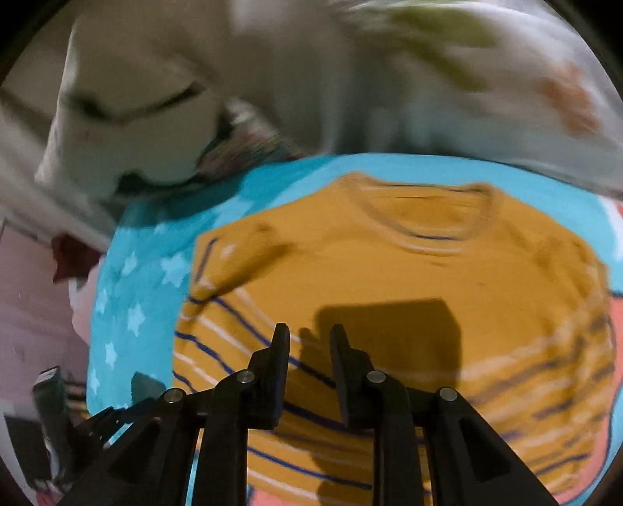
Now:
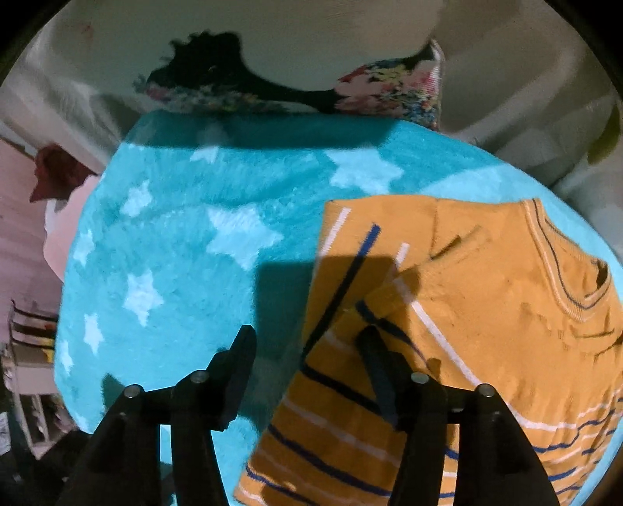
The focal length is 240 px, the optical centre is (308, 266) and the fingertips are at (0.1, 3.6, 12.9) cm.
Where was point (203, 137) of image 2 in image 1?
[158, 217]
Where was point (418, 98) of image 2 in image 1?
[251, 150]
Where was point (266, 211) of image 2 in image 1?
[185, 254]
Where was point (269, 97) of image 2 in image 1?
[176, 188]
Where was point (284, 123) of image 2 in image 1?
[193, 197]
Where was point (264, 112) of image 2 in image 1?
[181, 194]
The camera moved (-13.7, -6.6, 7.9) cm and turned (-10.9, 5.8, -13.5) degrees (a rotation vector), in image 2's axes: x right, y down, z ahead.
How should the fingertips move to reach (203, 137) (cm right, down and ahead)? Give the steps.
Same point in image 1: (158, 217)
Lens distortion: too large to triangulate
Depth ≈ 20.1 cm
Right of the camera ≈ -10.7 cm
Down from the camera ≈ -13.1 cm
From the fingertips = (right, down, depth) - fingertips = (-10.7, -13.1, 20.1) - (0.1, 3.6, 12.9) = (-10.8, -16.7, 7.2) cm
Between the fingers? no
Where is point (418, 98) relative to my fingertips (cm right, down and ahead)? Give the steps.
Same point in image 1: (251, 150)
Lens distortion: too large to triangulate
Depth ≈ 14.1 cm
Right of the camera ≈ 8.9 cm
Down from the camera ≈ -13.5 cm
From the fingertips = (right, down, depth) - fingertips = (8.9, -13.5, 14.1) - (0.1, 3.6, 12.9) = (8.8, -17.1, 1.2) cm
Between the fingers? no
